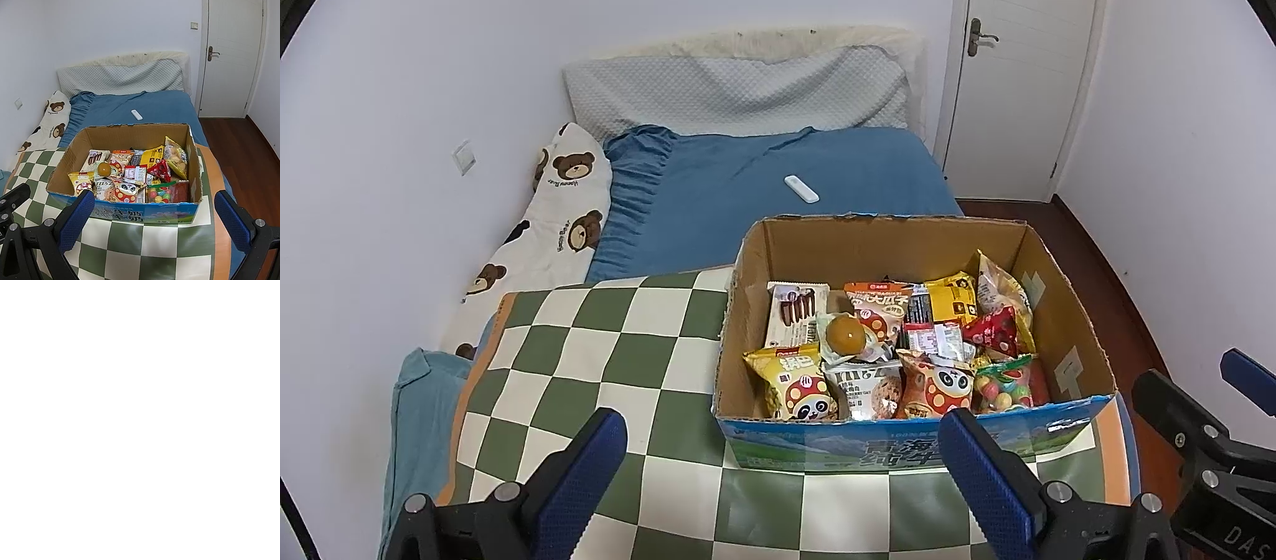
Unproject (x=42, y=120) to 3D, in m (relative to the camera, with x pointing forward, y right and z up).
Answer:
(1.204, -0.956, 0.198)

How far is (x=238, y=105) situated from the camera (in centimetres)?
172.6

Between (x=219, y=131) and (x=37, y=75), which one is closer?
(x=37, y=75)

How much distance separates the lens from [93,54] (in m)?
1.392

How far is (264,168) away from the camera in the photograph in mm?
1174

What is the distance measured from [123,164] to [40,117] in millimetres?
1351

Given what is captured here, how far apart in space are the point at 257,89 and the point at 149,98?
149.9cm

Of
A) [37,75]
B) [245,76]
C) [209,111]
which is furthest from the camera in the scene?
[209,111]

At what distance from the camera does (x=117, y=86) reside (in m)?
1.570

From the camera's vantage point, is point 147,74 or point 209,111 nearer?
point 147,74

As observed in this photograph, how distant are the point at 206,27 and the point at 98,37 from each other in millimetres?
1154

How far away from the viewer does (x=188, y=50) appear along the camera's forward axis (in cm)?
132.5

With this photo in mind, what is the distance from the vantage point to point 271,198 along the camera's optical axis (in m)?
0.915

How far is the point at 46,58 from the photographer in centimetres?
123.1

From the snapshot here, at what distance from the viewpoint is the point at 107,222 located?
311 mm

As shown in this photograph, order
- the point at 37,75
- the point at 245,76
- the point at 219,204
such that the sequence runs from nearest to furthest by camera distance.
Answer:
the point at 219,204 → the point at 37,75 → the point at 245,76

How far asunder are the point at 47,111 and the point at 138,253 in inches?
57.80

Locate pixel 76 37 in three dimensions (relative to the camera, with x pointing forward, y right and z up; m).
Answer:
(1.229, -0.734, 1.146)

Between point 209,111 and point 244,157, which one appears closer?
point 244,157

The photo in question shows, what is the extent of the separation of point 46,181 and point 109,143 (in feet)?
0.882

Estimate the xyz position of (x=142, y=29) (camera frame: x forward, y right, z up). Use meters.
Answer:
(1.211, -0.011, 1.149)

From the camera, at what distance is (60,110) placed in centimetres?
129.4

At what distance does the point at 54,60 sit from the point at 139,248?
195.6cm
